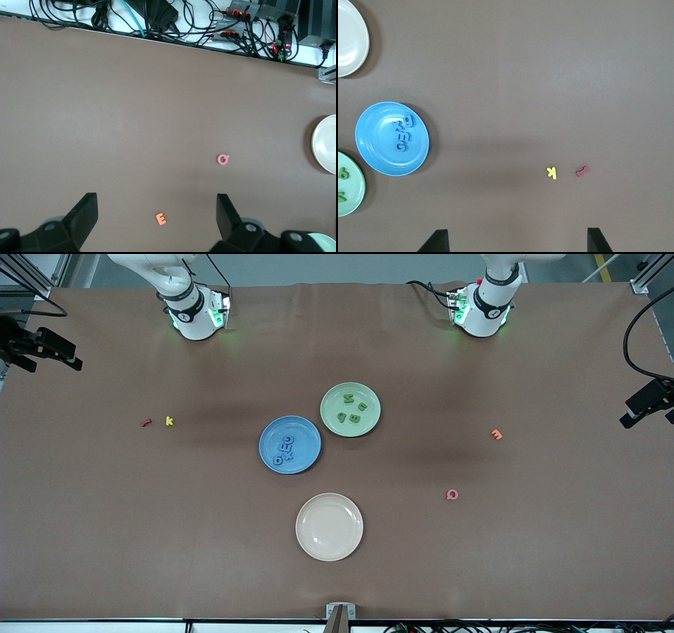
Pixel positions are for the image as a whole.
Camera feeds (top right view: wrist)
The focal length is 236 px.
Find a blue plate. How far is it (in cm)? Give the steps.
Position in the image: (374, 130)
Endpoints: (355, 138), (429, 138)
Apparent size = 429 - 355 = 74 px
True size: about 19.5 cm
Distance from the camera = focal length * true size / apparent size = 236 * 19.5 / 74 = 62.2 cm
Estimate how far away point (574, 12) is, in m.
0.56
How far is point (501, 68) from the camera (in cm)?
59.3
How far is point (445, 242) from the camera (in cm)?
14.4
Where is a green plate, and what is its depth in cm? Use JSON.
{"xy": [349, 189], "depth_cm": 66.1}
